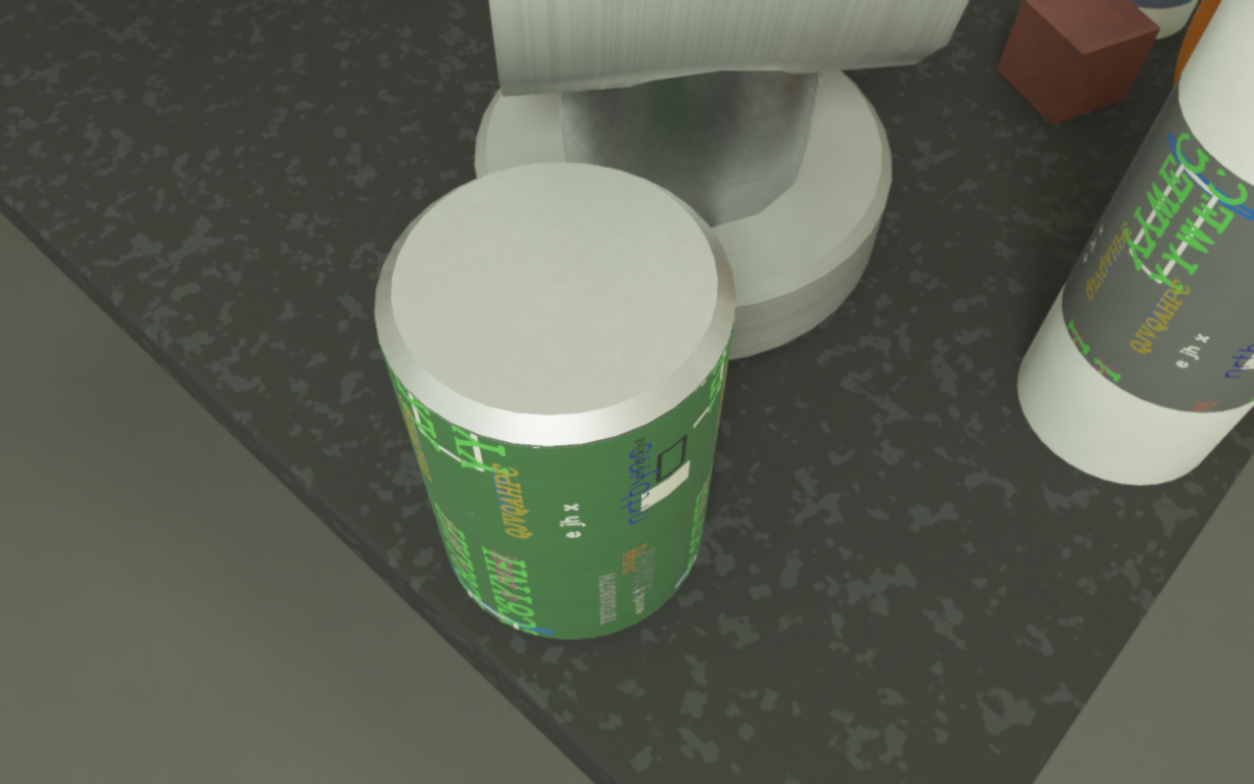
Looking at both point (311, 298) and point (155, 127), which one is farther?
point (155, 127)

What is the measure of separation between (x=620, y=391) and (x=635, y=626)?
0.362ft

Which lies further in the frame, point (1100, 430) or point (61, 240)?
point (61, 240)

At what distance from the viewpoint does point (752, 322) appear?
1.043 ft

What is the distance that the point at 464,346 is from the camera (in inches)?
8.00

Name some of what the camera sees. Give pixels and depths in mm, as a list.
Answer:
- can (561, 388): 198 mm

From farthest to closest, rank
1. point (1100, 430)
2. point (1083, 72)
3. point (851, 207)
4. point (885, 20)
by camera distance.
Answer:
point (1083, 72)
point (851, 207)
point (1100, 430)
point (885, 20)

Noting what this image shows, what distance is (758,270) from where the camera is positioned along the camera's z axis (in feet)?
1.023

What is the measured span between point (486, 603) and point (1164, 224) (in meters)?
0.191

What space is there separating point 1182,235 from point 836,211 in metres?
0.107

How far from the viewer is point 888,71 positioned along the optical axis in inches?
16.31

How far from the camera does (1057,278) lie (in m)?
0.356

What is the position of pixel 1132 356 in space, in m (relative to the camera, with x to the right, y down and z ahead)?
(0.132, -0.009, 0.273)

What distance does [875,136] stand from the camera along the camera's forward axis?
1.127ft

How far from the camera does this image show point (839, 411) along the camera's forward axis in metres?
0.326

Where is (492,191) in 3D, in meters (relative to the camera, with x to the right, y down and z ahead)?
(-0.029, -0.043, 0.226)

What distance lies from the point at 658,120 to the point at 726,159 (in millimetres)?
25

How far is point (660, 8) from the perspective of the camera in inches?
9.41
